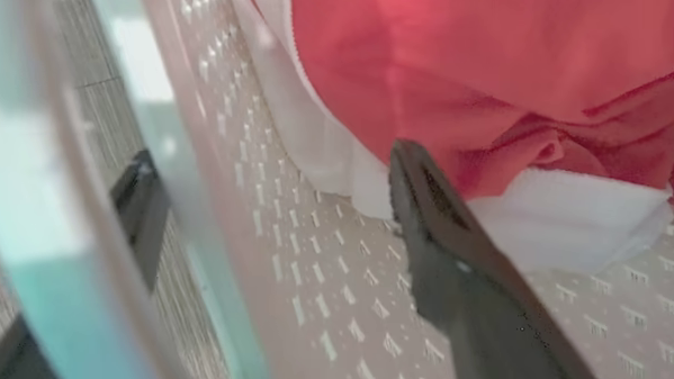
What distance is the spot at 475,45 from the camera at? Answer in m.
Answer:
0.138 m.
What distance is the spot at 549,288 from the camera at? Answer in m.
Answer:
0.183 m.
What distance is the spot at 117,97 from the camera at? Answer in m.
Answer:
0.210 m.
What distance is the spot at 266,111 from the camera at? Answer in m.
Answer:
0.156 m.
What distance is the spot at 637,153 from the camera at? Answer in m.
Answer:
0.175 m.
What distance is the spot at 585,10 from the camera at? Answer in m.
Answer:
0.138 m.
